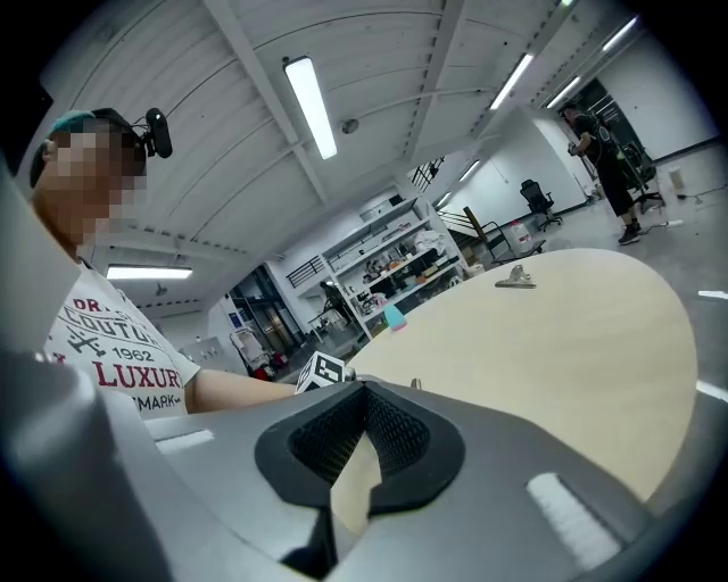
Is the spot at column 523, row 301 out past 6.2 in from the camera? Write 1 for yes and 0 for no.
1
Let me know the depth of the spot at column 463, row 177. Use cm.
Roughly 495.2 cm from the viewpoint.
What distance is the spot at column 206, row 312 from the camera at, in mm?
The camera is 3231 mm from the spot at column 206, row 312.
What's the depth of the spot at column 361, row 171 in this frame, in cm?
Estimated at 279.2 cm.
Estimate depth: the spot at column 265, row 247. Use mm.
3075 mm or so.
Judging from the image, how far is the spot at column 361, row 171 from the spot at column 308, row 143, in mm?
About 1339 mm.
